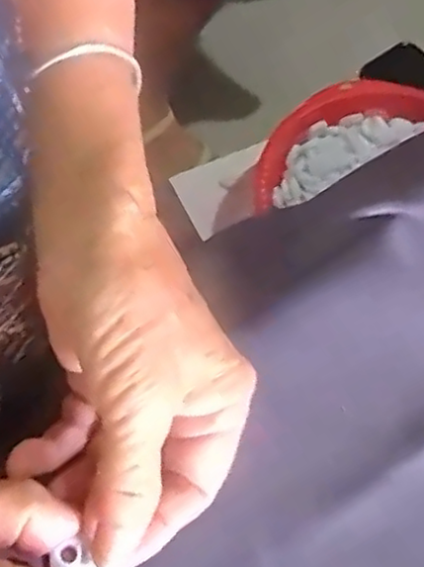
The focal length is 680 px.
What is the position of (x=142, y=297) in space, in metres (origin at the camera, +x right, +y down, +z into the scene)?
(-0.023, 0.004, 0.217)

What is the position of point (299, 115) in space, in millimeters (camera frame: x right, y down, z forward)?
(80, -157, 641)

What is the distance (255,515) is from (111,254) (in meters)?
0.120

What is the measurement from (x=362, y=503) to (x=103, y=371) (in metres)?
0.123

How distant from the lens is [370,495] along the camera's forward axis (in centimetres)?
27.4

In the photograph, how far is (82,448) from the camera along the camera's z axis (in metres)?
0.255

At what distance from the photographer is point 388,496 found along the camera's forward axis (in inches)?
10.79

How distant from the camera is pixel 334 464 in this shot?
0.279m

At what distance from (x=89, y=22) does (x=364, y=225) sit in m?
0.158

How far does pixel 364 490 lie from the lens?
275 millimetres

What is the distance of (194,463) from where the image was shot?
24.0cm

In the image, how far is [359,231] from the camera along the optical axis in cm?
33.4

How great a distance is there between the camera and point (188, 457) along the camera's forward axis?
0.239 metres

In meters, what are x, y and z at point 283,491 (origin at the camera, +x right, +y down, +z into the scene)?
(0.027, 0.081, 0.273)

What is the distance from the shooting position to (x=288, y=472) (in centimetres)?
27.6
